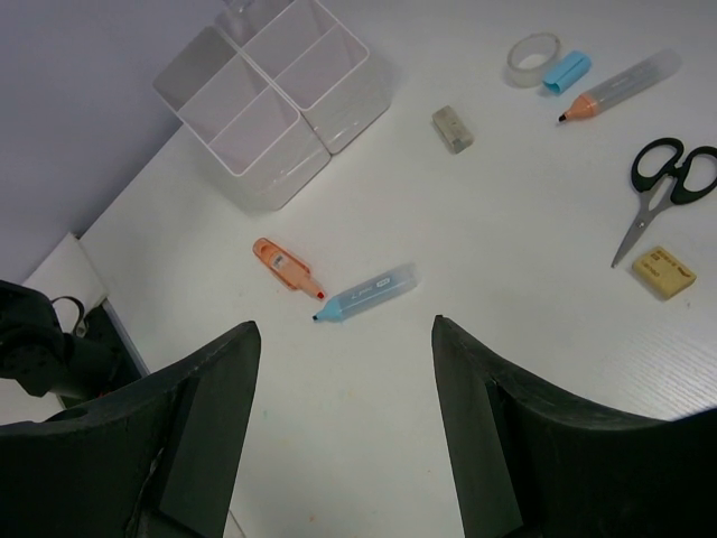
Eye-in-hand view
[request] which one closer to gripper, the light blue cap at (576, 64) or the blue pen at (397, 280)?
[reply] blue pen
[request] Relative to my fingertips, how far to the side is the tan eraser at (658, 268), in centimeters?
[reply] right: 21
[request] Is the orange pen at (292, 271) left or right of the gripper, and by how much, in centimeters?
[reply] left: 6
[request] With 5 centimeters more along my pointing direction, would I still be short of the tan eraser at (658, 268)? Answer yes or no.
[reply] yes
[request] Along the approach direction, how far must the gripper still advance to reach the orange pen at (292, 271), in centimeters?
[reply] 20
